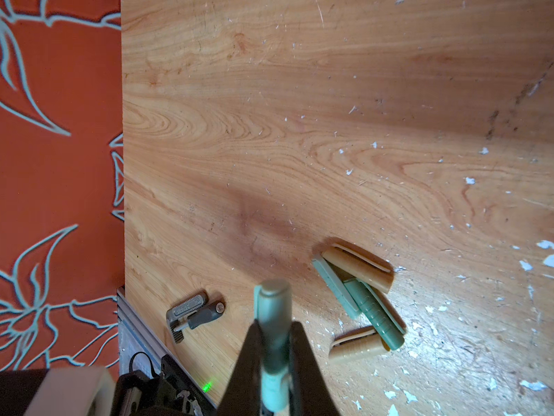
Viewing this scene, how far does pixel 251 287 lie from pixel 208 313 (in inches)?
3.03

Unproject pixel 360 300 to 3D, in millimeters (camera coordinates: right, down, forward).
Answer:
(69, 71, 195)

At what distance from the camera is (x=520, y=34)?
5.07 inches

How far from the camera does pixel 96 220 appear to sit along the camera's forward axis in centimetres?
48.4

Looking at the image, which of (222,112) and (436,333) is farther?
(222,112)

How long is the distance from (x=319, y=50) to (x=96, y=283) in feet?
2.002

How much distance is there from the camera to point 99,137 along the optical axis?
449mm

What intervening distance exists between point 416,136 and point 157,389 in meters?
0.258

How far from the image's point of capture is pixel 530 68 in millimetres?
129

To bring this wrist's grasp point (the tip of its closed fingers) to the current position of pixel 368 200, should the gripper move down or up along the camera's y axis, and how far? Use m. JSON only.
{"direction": "up", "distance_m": 0.054}

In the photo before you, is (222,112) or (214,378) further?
(214,378)

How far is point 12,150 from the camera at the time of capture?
1.194ft

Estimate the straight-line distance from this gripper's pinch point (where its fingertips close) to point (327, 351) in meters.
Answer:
0.171

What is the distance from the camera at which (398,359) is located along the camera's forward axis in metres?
0.194

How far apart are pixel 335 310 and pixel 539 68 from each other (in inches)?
8.23

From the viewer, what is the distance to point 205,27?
272 mm

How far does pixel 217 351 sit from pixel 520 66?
0.411 metres

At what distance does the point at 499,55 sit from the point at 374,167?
91 mm

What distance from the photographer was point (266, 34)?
22.5cm

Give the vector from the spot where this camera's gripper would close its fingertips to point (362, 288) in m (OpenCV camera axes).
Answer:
(0.072, 0.015, 0.099)

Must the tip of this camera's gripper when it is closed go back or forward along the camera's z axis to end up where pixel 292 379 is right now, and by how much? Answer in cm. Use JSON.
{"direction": "back", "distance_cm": 2.4}

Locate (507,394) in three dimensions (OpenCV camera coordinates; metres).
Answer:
(0.151, 0.114, 0.156)

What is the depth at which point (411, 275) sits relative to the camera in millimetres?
180

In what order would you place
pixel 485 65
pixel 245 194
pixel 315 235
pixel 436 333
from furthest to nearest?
pixel 245 194 > pixel 315 235 > pixel 436 333 > pixel 485 65

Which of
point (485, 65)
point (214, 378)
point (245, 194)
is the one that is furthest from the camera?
point (214, 378)

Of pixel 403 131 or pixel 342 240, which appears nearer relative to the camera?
pixel 403 131

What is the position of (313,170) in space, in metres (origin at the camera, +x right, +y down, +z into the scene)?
(0.034, -0.033, 0.215)
